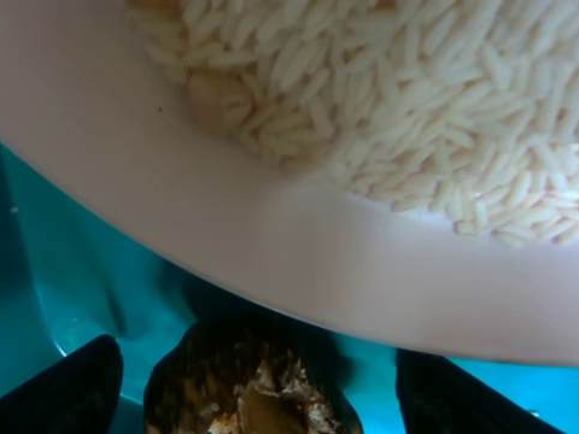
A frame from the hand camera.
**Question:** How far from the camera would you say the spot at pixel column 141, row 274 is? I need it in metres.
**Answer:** ~0.089 metres

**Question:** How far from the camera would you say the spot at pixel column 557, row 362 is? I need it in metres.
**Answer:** ~0.067 metres

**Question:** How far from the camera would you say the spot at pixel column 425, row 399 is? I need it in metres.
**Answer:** ~0.083 metres

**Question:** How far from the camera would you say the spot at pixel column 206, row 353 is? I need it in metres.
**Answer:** ~0.082 metres

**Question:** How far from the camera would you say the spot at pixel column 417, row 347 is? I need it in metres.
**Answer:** ~0.066 metres

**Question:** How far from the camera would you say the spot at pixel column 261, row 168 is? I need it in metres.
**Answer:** ~0.065 metres

